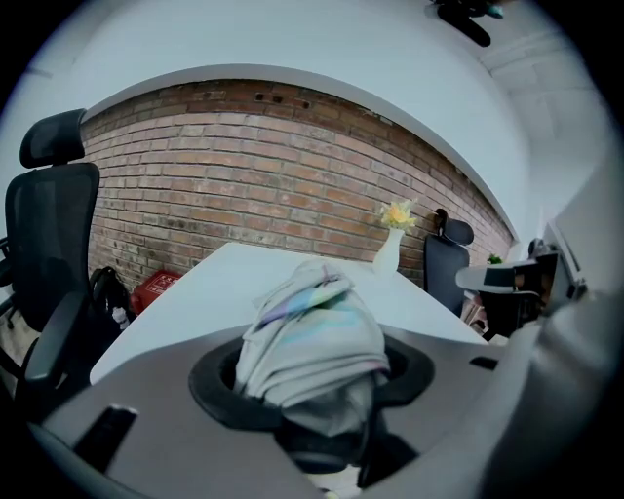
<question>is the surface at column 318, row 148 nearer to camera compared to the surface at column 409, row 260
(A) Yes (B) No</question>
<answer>(A) Yes</answer>
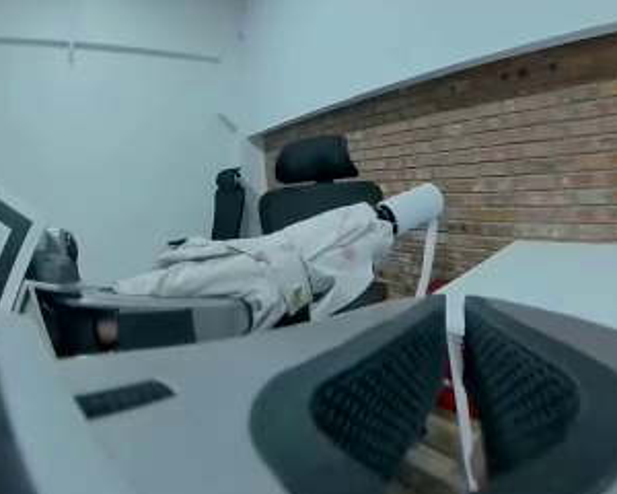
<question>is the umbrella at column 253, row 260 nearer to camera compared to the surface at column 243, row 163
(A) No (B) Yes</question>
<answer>(B) Yes</answer>
